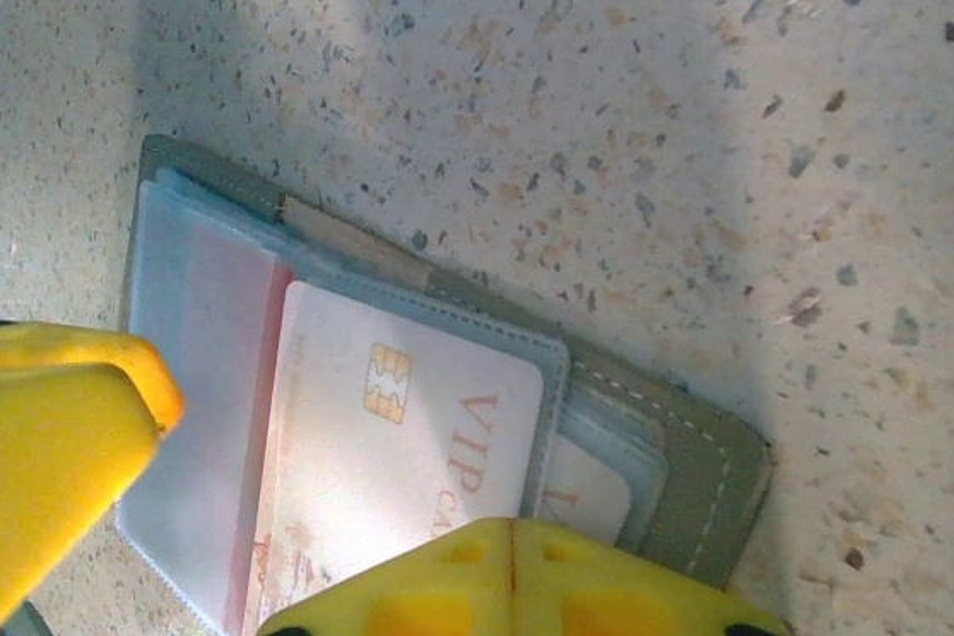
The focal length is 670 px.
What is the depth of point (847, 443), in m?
0.072
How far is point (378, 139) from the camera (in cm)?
11.8
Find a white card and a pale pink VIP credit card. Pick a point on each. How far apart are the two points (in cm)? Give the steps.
White card: at (585, 496), depth ≈ 8.9 cm
Pale pink VIP credit card: at (404, 419), depth ≈ 10.4 cm
Gap across the image ≈ 2.7 cm
Depth gap = 10.4 - 8.9 = 1.5 cm
Straight-line distance = √(gap across the image² + depth gap²) = √(2.7² + 1.5²) = 3.1 cm
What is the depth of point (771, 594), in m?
0.079
